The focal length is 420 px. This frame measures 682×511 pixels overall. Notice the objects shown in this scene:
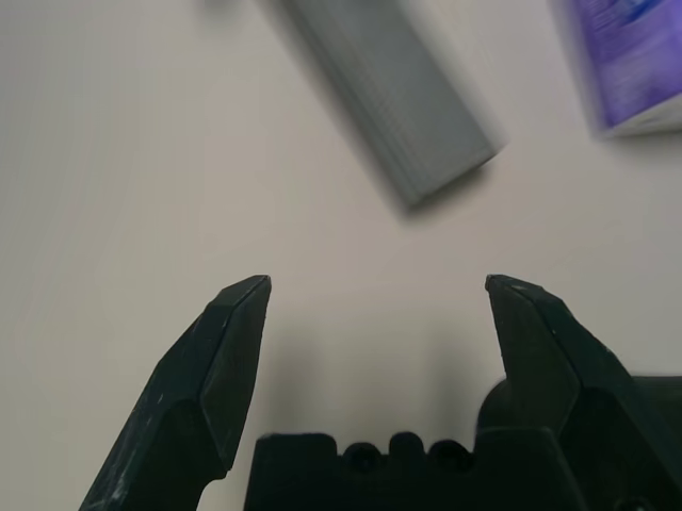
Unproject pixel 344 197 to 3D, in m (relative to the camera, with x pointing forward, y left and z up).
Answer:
(0.204, -0.005, 0.028)

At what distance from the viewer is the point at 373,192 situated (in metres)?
0.208

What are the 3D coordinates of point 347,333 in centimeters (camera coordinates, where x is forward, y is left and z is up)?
(19.3, -0.6, -3.7)

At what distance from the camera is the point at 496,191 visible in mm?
225

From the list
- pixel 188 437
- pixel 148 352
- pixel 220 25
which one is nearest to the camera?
pixel 188 437

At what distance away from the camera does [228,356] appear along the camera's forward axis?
0.090m

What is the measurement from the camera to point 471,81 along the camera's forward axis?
9.21 inches

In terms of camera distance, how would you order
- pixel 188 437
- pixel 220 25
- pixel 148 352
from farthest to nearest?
pixel 220 25 → pixel 148 352 → pixel 188 437

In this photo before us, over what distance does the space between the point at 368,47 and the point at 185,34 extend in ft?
0.288

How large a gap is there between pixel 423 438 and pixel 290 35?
20.7cm

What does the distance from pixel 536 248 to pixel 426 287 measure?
68mm

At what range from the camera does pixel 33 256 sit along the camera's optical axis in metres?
0.168

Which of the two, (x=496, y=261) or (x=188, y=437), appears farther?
(x=496, y=261)

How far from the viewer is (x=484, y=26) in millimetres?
243

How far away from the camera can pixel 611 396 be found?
0.073 metres

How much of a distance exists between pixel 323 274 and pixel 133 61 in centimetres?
13.2

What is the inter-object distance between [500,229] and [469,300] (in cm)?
4.3

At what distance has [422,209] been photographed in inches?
8.39

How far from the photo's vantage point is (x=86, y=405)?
0.536 ft

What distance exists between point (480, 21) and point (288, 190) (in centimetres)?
15.6

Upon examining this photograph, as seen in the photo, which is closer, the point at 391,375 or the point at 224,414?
the point at 224,414

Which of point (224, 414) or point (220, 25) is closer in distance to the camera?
point (224, 414)

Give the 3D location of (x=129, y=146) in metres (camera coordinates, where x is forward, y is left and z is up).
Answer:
(0.185, 0.091, 0.048)
